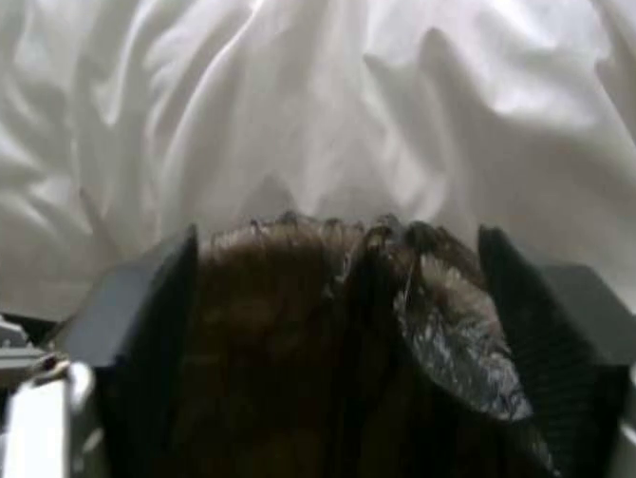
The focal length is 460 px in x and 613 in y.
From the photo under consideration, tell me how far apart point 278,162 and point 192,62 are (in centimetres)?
7.9

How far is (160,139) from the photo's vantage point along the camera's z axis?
33.3cm

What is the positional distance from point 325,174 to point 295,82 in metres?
0.051

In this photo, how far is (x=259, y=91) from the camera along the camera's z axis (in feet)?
1.037

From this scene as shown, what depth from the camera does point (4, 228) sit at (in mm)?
320

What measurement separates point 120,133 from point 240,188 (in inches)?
3.69

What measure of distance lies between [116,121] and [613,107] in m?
0.327

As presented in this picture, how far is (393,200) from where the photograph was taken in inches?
12.18

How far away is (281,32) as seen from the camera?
12.06 inches

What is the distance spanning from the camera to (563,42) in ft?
0.931

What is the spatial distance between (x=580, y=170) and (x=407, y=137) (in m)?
0.105

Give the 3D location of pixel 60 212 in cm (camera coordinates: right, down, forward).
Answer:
(-19.5, -1.5, 33.7)

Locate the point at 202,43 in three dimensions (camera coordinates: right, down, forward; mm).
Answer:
(-79, -101, 313)

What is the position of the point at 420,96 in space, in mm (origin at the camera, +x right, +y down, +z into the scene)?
(66, -69, 301)

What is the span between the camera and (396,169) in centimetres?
30.7

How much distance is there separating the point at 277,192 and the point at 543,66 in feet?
0.593

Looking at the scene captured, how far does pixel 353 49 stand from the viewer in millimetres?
309

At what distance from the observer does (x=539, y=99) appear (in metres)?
0.285
